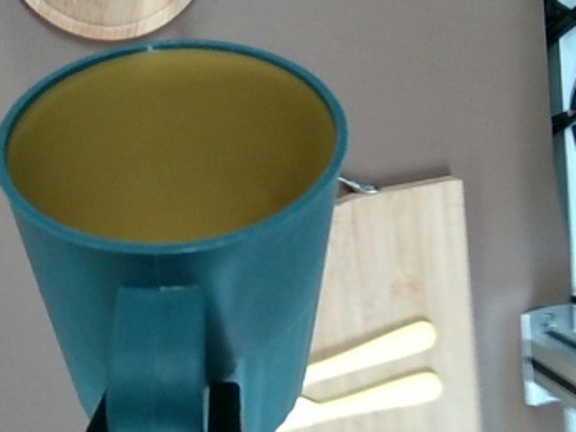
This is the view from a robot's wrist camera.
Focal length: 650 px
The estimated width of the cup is 2.7 inches.
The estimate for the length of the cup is 4.4 inches.
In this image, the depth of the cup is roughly 8.0 inches.
